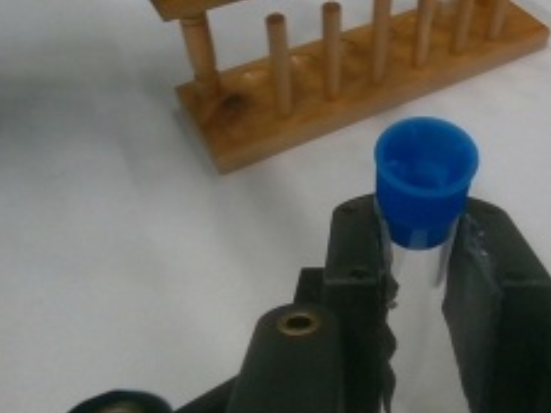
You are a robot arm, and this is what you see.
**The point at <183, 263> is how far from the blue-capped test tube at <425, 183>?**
Approximately 7.9 inches

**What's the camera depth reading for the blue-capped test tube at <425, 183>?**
Approximately 2.9 inches

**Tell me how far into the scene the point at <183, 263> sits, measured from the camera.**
Approximately 10.2 inches

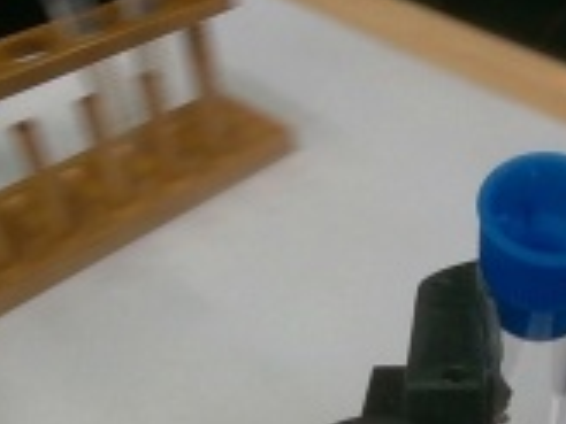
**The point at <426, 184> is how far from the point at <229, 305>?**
Approximately 5.1 inches

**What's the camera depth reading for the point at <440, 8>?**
Approximately 65.8 inches

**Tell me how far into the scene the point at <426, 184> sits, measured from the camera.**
Approximately 16.2 inches

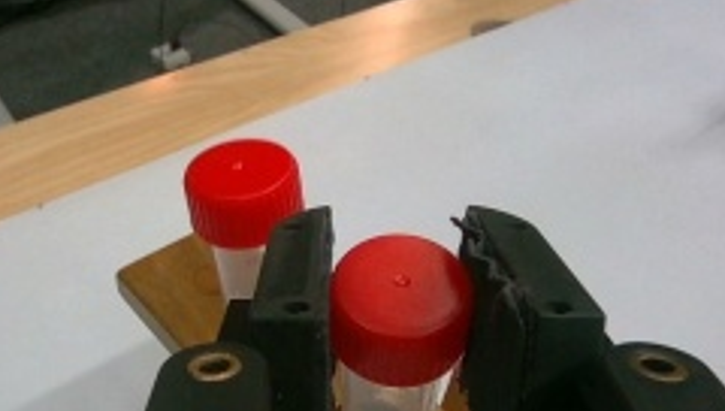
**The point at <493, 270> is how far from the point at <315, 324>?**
Approximately 1.0 inches

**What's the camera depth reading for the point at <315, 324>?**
Approximately 2.9 inches

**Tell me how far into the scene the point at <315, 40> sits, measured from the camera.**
Approximately 18.6 inches

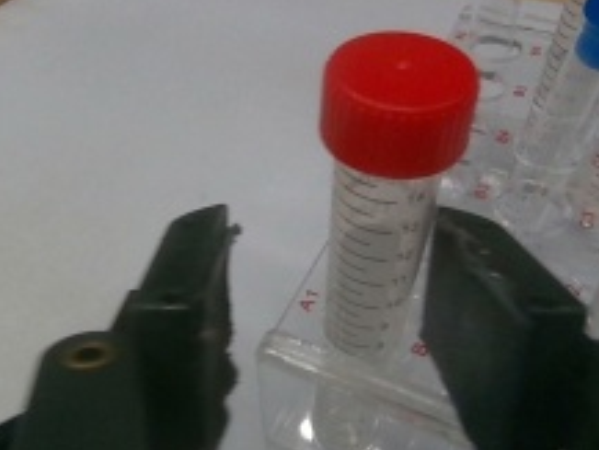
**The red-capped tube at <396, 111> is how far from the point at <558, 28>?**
Approximately 4.5 inches

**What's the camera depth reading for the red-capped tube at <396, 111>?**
Approximately 2.8 inches

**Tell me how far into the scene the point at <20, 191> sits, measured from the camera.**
Approximately 9.8 inches

